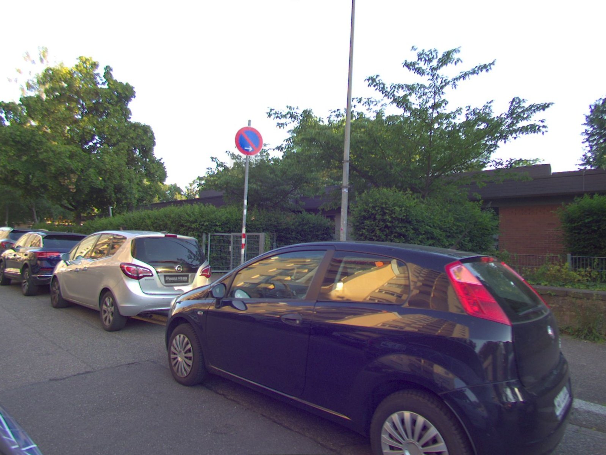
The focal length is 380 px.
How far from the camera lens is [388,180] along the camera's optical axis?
37.8 ft

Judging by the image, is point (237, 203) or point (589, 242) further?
point (237, 203)

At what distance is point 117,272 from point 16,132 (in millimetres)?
26738

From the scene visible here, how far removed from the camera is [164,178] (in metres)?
29.6

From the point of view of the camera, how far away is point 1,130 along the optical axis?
20930 mm

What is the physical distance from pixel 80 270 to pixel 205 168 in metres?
9.82

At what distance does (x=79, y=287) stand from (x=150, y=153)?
21241 mm

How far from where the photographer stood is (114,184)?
73.0ft

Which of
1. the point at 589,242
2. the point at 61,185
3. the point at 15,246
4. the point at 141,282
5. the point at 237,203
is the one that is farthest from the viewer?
the point at 61,185

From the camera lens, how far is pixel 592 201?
38.0 ft

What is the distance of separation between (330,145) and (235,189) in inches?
233

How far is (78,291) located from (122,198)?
58.7 feet

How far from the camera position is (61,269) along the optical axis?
738 centimetres

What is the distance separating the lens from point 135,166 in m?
26.8

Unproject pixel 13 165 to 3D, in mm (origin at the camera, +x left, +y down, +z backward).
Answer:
(17051, -3566, -21996)

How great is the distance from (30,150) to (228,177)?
630 inches

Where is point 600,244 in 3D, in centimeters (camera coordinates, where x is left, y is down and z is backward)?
(-900, 50, -1154)

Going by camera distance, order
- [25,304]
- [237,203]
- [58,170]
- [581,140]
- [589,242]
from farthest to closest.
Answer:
[581,140] → [58,170] → [237,203] → [589,242] → [25,304]

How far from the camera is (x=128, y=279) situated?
224 inches

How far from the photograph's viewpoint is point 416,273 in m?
3.64

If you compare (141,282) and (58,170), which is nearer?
(141,282)

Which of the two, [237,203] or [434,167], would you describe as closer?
[434,167]

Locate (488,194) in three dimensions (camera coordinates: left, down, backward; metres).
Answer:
(-7.64, -1.32, -15.64)
